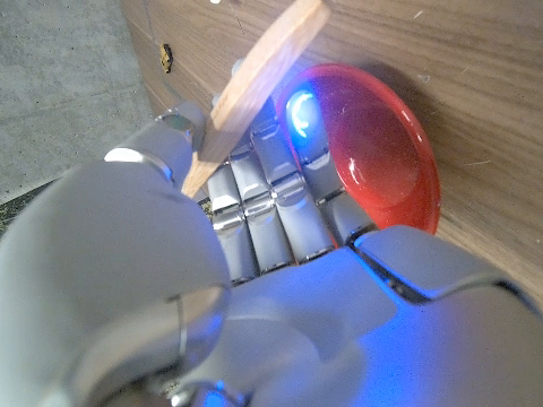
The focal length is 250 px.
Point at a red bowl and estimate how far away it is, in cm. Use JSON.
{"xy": [380, 148], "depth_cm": 21.8}
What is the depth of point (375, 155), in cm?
22.5
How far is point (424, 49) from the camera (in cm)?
16.4
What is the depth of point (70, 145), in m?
0.800
